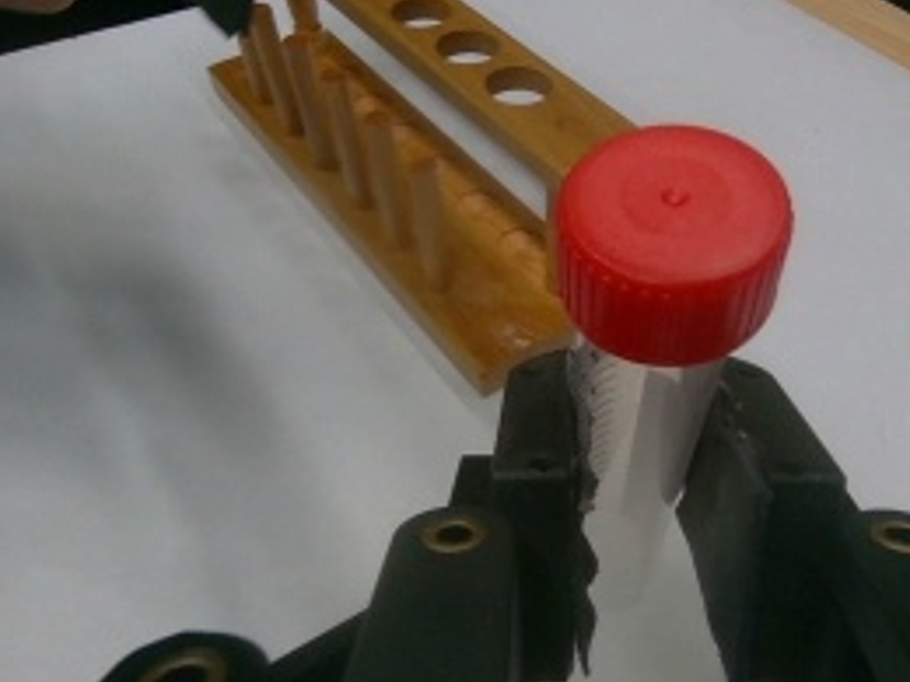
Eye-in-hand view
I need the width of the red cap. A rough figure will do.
16 mm
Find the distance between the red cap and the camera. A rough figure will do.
55 mm
